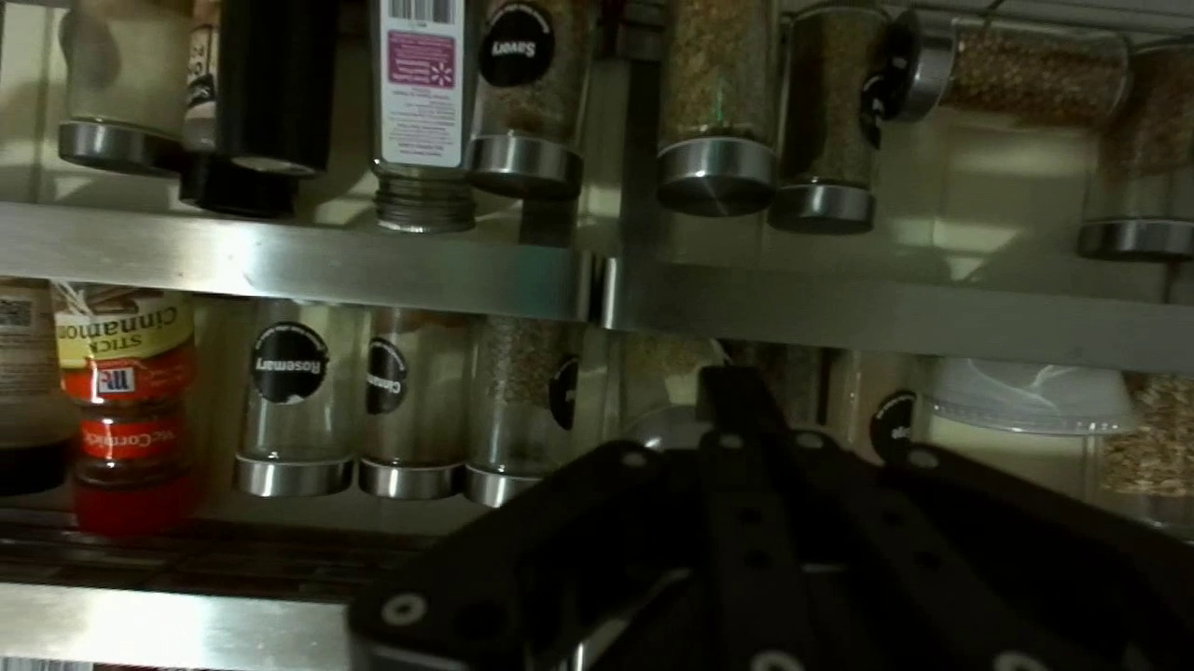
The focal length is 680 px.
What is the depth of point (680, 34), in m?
0.243
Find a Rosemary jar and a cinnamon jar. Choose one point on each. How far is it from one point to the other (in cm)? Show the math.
Rosemary jar: pixel (289, 402), depth ≈ 25.9 cm
Cinnamon jar: pixel (410, 415), depth ≈ 27.2 cm
Offset in the image plane ≈ 4.3 cm
Depth offset = 27.2 - 25.9 = 1.3 cm
Straight-line distance = √(offset in the image plane² + depth offset²) = √(4.3² + 1.3²) = 4.5 cm
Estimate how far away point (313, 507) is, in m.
0.312
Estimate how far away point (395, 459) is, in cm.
27.3
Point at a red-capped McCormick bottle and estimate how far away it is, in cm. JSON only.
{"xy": [130, 439], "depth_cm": 26.6}
